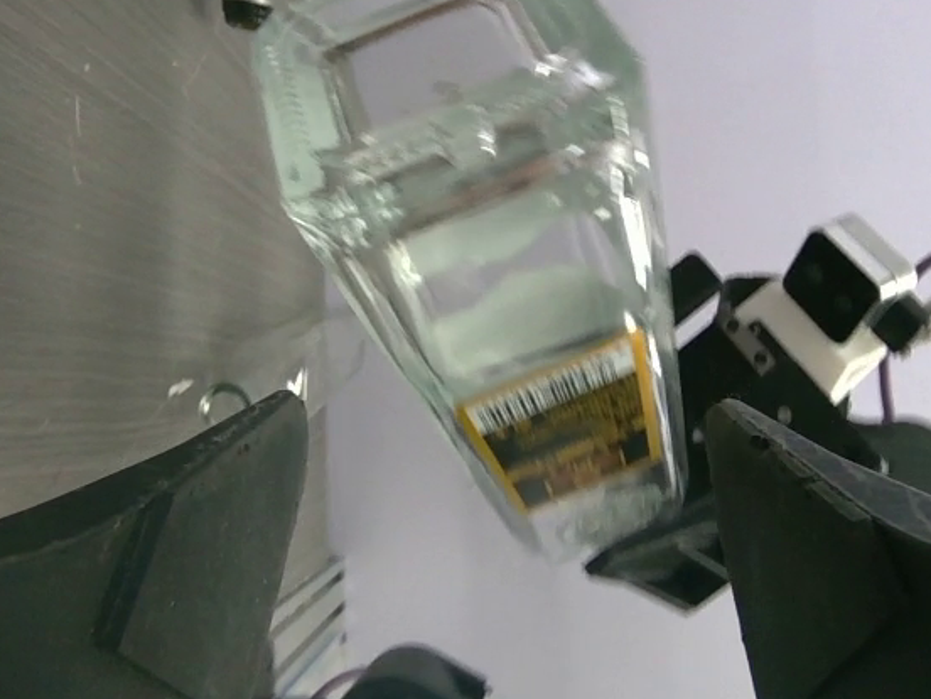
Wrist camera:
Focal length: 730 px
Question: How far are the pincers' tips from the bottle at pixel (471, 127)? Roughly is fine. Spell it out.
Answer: Six centimetres

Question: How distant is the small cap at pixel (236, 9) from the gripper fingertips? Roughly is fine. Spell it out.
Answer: Thirty-eight centimetres

